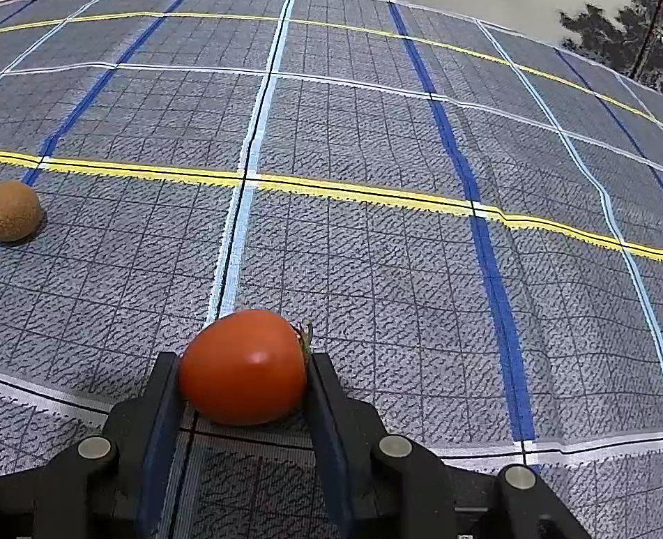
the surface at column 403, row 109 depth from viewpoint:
242 mm
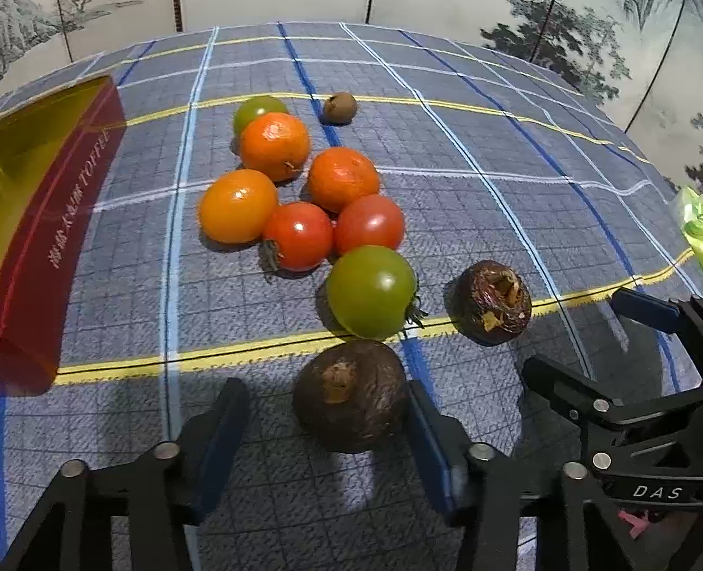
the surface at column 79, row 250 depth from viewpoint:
140 mm
